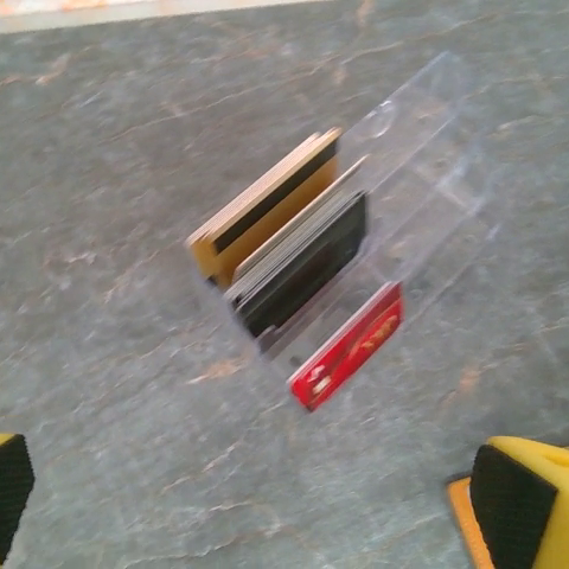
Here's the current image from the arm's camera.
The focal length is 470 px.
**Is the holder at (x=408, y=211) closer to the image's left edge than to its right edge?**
no

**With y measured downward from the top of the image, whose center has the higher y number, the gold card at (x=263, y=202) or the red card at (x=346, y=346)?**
the red card

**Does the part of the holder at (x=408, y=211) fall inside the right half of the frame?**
yes

